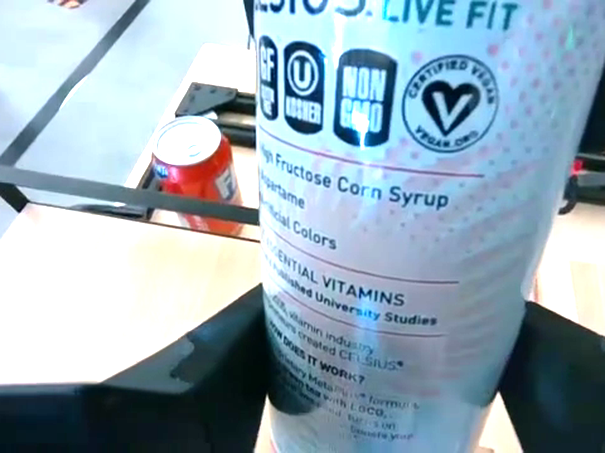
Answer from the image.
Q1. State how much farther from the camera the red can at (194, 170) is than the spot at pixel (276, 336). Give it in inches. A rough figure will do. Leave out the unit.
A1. 10

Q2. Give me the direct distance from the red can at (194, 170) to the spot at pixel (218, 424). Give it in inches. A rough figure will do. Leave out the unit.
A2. 11

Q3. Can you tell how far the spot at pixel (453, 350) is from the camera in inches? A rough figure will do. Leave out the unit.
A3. 3

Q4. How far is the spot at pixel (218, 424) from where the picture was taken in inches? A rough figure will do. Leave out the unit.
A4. 3

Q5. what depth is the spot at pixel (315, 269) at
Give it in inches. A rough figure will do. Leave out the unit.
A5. 3

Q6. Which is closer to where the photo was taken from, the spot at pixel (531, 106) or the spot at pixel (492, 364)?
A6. spot at pixel (531, 106)

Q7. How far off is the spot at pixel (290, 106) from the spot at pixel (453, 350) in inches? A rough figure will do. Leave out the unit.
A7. 2

